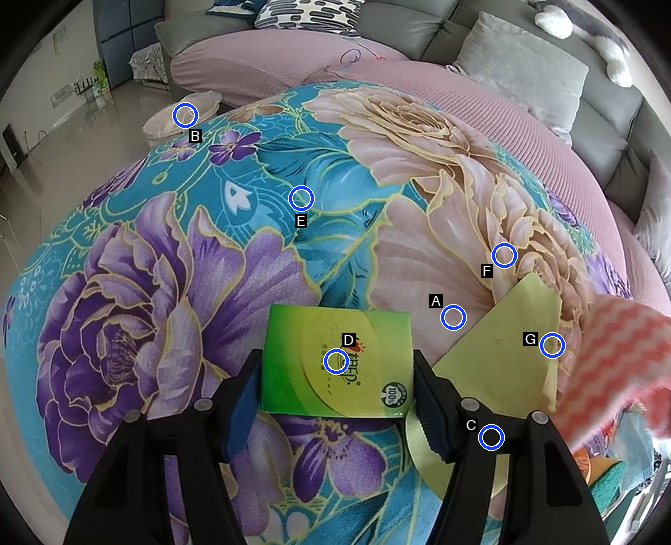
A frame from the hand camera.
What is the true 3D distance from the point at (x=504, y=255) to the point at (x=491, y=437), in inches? 5.8 inches
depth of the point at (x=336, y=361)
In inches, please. 4.1 inches
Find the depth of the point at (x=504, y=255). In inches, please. 6.3 inches
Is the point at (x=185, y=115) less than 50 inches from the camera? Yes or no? yes
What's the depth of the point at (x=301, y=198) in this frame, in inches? 6.1 inches
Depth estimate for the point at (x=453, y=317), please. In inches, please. 5.4 inches
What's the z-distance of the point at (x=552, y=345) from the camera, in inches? 5.4 inches
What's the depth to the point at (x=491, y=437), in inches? 2.2 inches
